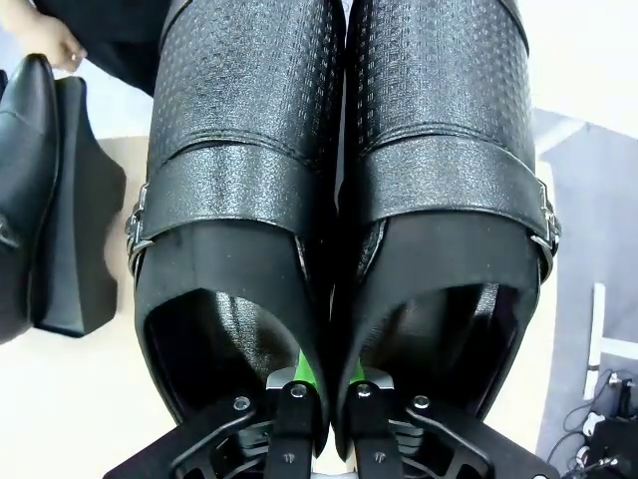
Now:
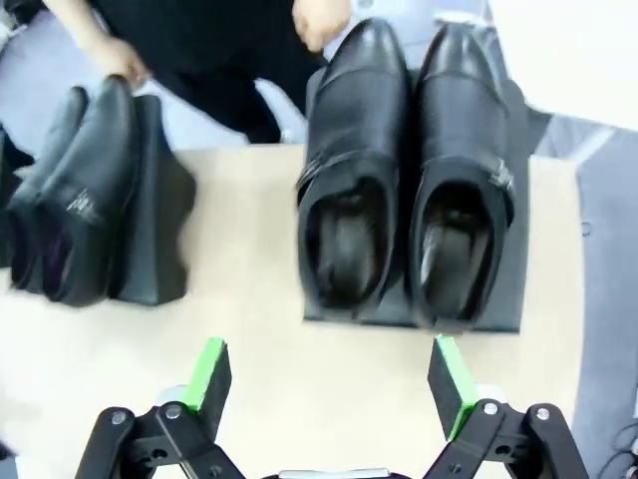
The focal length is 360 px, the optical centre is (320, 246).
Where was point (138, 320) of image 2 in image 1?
[69, 339]
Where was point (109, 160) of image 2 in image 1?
[21, 162]
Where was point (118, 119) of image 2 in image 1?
[31, 109]
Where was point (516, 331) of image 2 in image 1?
hidden
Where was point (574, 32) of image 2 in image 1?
[560, 25]
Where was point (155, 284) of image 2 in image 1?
[79, 307]
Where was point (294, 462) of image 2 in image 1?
out of view
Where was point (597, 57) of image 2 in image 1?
[582, 54]
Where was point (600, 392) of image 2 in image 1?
[549, 376]
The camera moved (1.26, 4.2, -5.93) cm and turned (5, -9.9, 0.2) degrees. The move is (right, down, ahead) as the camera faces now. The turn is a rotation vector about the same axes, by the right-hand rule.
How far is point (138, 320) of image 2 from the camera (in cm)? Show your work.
In image 1: (69, 339)
Lens distortion: too large to triangulate
Depth by eye ≈ 44.0 cm
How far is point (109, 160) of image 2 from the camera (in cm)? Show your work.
In image 1: (21, 162)
Lens distortion: too large to triangulate
Depth by eye ≈ 32.8 cm
